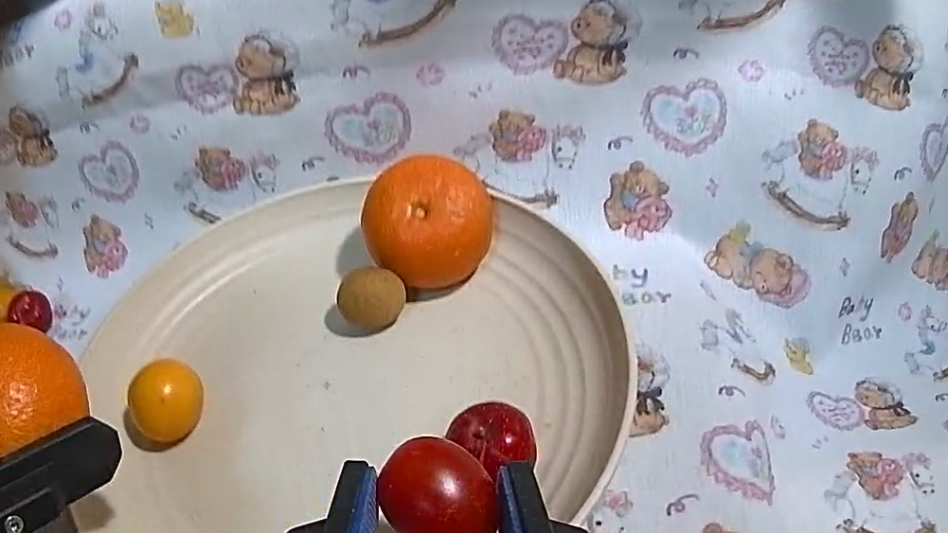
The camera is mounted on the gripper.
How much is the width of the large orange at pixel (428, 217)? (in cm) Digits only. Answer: 4.9
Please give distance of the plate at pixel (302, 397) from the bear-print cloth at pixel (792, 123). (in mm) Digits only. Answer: 218
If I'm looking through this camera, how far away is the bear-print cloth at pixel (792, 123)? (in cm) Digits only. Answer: 19.4
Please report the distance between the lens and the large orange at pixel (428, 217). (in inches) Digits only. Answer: 8.0
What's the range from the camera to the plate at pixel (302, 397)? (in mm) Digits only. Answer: 195
